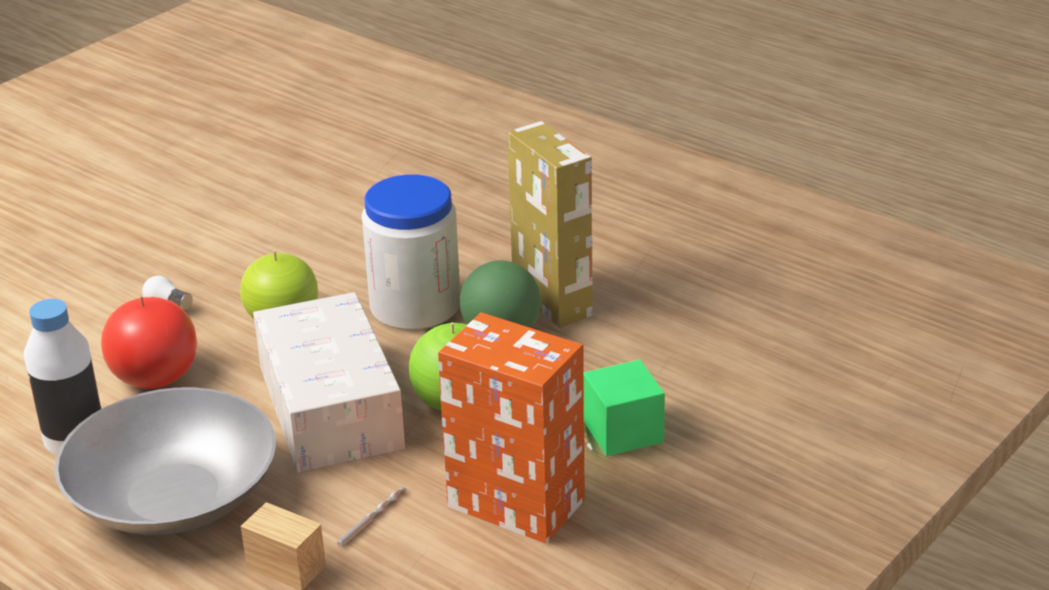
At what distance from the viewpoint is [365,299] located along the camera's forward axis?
1673 mm

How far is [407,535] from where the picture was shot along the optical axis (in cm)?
138.4

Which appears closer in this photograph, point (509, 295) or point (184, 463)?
point (184, 463)

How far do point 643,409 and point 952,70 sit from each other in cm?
235.4

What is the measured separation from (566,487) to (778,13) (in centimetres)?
264.7

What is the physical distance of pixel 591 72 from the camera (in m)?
3.63

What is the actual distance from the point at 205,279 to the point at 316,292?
0.15m

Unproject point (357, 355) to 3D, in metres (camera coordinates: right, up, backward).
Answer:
(-0.142, -0.051, -1.485)

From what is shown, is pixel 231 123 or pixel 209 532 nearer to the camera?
pixel 209 532

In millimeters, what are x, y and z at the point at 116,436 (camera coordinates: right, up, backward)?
(-341, -119, -1462)

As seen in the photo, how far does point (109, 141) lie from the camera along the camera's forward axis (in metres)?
1.96

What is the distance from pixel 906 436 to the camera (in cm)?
147.5

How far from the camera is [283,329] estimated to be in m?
1.52

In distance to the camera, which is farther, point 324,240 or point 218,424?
point 324,240

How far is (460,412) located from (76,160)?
0.76m

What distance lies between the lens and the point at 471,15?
3.88m

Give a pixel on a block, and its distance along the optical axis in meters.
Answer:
(283, 546), 1.317 meters

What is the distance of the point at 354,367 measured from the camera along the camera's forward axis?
1470 mm
